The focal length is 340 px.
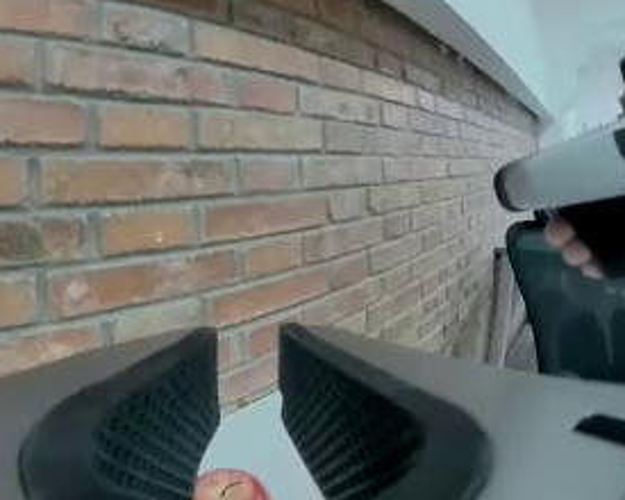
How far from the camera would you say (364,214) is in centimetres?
65.3

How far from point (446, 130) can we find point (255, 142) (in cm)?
70.4

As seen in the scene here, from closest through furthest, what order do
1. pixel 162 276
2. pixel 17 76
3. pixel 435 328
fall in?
pixel 17 76 < pixel 162 276 < pixel 435 328

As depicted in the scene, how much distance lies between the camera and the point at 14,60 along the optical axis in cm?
21.0

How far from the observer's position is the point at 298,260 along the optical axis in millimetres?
534

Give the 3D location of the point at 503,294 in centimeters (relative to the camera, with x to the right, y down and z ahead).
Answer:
(81.8, 21.1, 145.2)

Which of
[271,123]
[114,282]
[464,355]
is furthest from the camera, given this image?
[464,355]

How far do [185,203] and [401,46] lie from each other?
0.642 meters

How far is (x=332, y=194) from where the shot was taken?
576mm

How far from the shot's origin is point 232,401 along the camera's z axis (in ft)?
1.566

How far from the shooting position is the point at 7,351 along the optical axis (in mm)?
256

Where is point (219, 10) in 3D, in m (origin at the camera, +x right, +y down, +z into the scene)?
(-0.113, -0.308, 0.360)

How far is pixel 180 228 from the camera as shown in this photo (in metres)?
0.379

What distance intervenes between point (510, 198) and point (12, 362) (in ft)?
1.376

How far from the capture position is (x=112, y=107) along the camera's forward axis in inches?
11.56

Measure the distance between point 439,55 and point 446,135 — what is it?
234mm

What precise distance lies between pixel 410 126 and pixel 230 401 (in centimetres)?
66.7

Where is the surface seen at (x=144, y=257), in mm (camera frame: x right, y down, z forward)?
(-183, 14, 351)

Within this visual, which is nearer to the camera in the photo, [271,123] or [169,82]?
[169,82]

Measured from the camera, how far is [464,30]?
72.0 centimetres

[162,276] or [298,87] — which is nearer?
[162,276]

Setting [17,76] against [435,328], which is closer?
[17,76]

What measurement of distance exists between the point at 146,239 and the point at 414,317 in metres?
0.703
